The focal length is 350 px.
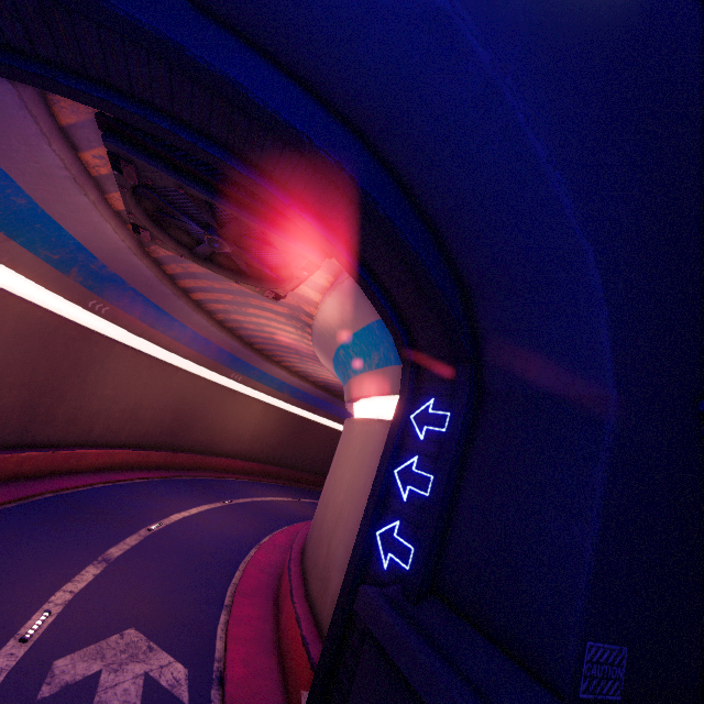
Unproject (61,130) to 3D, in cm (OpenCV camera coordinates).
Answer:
(-728, -555, 881)

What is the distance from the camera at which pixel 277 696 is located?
8.99 metres

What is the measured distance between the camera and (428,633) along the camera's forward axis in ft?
18.7

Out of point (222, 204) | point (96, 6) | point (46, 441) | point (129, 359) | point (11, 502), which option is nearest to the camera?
point (96, 6)

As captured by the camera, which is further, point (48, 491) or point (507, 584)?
point (48, 491)

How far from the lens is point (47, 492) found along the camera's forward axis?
16.3 metres

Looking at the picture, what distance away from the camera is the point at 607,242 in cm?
526

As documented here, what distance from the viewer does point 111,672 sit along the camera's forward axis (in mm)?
8188

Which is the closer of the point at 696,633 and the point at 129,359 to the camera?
the point at 696,633

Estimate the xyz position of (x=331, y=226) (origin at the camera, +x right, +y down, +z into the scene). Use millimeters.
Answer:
(-484, -2997, 8375)

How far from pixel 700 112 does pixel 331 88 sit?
740cm

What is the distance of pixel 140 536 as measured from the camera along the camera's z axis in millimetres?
15359

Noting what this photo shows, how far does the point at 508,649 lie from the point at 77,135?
14.0 m

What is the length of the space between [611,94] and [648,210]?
6.42 feet

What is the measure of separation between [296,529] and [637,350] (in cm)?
2339

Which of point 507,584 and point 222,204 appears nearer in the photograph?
point 507,584

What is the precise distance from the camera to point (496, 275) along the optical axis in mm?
6539

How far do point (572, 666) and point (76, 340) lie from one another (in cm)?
2194

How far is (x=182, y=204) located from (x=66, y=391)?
14.2 m

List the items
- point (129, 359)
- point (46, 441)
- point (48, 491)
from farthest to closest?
point (129, 359)
point (46, 441)
point (48, 491)

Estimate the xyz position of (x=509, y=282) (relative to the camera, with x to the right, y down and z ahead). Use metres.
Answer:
(2.85, -1.26, 6.36)

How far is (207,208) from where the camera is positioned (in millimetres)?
9633

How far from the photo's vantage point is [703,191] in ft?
22.4
